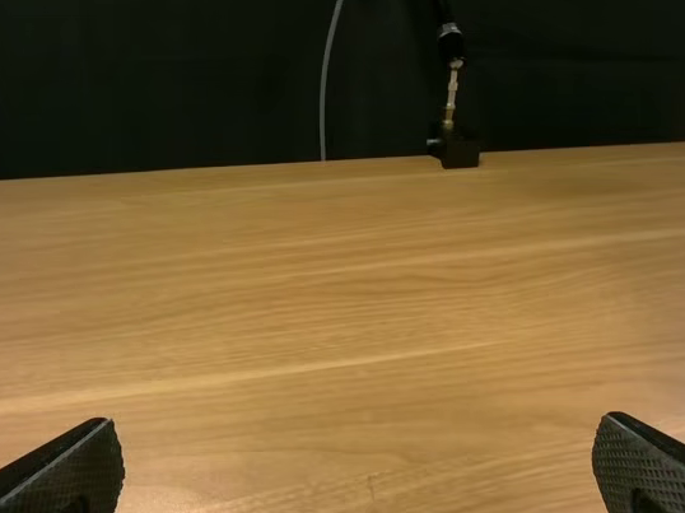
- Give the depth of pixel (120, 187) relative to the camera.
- Around 53.8 centimetres.
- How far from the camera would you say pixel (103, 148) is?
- Estimated at 62.8 centimetres.
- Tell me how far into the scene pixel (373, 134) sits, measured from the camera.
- That's 68.7 centimetres.
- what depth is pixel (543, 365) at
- Estimated at 31.6 centimetres.
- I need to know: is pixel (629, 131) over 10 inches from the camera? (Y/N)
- Y.
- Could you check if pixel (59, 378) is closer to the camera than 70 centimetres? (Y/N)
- Y.
